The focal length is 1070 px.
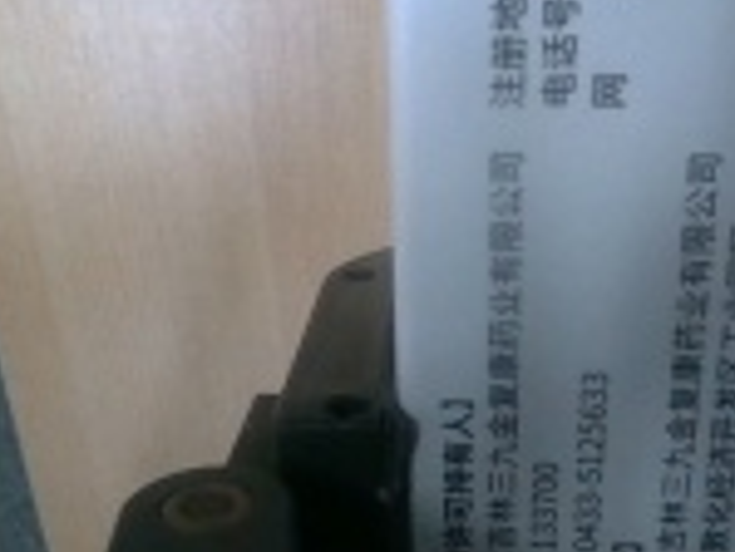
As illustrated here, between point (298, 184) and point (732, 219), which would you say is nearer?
point (732, 219)

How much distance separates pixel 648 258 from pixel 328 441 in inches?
1.02

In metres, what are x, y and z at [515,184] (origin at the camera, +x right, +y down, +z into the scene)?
(0.009, -0.006, 0.066)

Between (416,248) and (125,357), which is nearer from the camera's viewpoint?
(416,248)

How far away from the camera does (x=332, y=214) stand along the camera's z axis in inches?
10.78

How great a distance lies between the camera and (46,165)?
0.28 m

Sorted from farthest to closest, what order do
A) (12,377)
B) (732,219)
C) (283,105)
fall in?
1. (12,377)
2. (283,105)
3. (732,219)

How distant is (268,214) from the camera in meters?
0.28

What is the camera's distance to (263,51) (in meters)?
0.26

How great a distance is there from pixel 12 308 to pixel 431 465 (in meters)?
0.24

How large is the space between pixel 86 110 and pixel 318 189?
0.196 feet

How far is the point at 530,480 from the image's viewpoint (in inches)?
2.92

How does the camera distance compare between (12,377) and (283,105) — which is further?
(12,377)

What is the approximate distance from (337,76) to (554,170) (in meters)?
0.20

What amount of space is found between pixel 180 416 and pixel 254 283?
0.155 feet

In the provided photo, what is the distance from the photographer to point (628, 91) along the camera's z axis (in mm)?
63

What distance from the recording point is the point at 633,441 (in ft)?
0.24

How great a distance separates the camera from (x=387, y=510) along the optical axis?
76 millimetres

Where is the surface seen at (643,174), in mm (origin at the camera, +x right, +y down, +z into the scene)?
(17, -6, 65)

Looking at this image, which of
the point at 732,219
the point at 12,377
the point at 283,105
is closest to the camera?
the point at 732,219

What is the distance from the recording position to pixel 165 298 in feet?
0.95

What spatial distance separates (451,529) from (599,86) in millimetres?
33

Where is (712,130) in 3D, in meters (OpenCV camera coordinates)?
(0.021, -0.009, 0.063)
